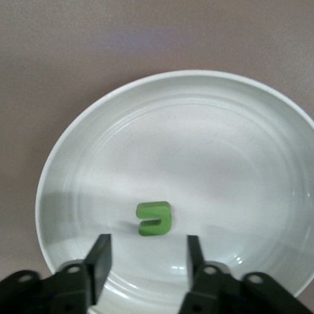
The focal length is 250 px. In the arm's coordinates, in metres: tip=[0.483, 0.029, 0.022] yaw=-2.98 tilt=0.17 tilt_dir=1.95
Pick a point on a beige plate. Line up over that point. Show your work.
Beige plate: pixel (270, 130)
Spot straight below the gripper: (150, 237)
Error right in the image ~ 0.079 m
Error up in the image ~ 0.074 m
Image right, in the arm's axes = (cos(yaw), sin(yaw)) = (cos(-2.98), sin(-2.98)) = (-0.987, -0.161)
Image up, in the arm's axes = (-sin(yaw), cos(yaw)) = (0.161, -0.987)
Move = error right * image right + error up * image up = 0.079 * (-0.987, -0.161) + 0.074 * (0.161, -0.987) = (-0.066, -0.086) m
New position = tip + move = (0.483, 0.029) + (-0.066, -0.086) = (0.417, -0.057) m
Length of the move = sqrt((-0.066)**2 + (-0.086)**2) = 0.108 m
Lined up already (within 0.02 m)? 0.108 >= 0.02, so no
